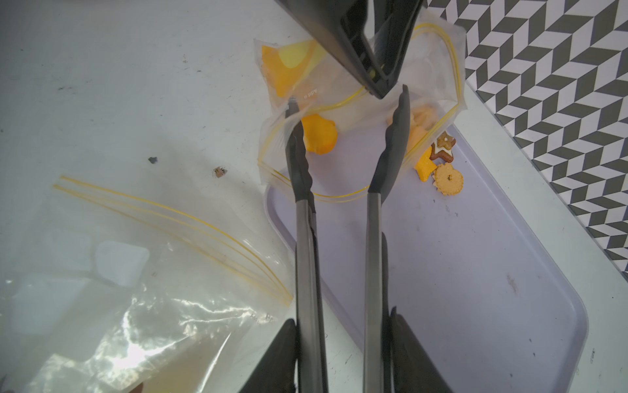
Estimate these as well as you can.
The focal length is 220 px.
[request] In this image, is the lilac tray at [487, 300] less than 18 cm from the tips of the fingers? Answer yes or no.
[reply] no
[request] In this image, is the bag at [138, 290] less than 20 cm from the tips of the fingers? Answer yes or no.
[reply] yes
